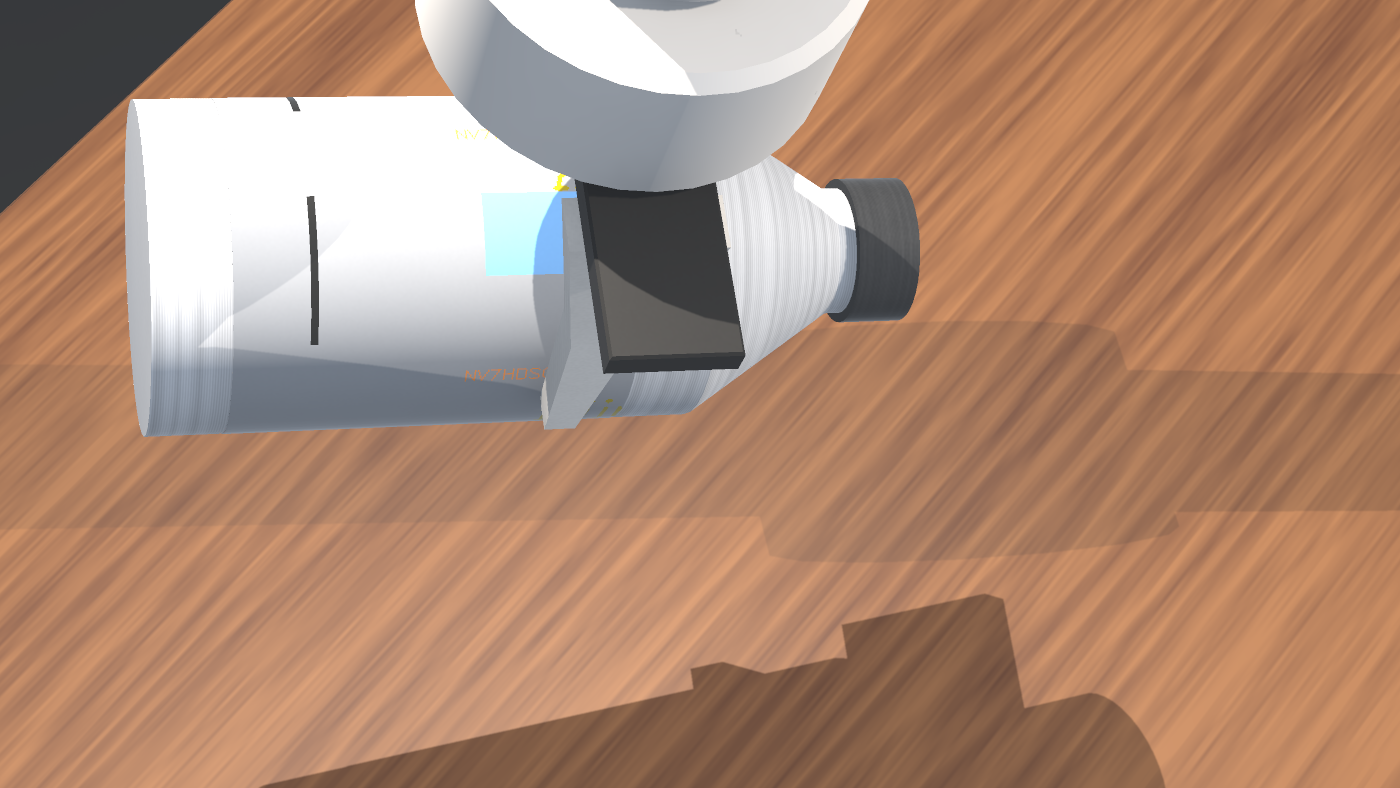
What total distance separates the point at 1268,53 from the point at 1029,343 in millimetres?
130

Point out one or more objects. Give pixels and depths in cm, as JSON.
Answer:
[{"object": "bottle", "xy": [426, 267], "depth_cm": 50.1}]

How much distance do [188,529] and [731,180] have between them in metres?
0.289

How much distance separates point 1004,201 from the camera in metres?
0.801

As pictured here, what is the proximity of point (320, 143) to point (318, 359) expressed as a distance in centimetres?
4.1

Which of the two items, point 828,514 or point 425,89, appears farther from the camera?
point 425,89

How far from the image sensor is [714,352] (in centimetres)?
43.6

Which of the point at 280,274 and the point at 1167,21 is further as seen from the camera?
the point at 1167,21

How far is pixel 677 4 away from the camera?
16.53 inches

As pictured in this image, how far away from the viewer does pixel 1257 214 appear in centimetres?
79.5

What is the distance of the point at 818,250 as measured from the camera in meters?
0.539

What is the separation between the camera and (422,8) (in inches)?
17.44

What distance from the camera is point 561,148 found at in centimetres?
43.4

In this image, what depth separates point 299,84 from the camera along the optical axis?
2.726 feet

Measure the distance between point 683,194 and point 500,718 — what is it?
1.007ft

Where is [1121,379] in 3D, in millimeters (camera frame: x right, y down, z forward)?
(122, -4, 770)

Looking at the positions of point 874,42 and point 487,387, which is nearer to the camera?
point 487,387

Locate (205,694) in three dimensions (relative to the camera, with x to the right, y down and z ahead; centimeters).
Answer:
(-13.6, 8.2, 73.1)
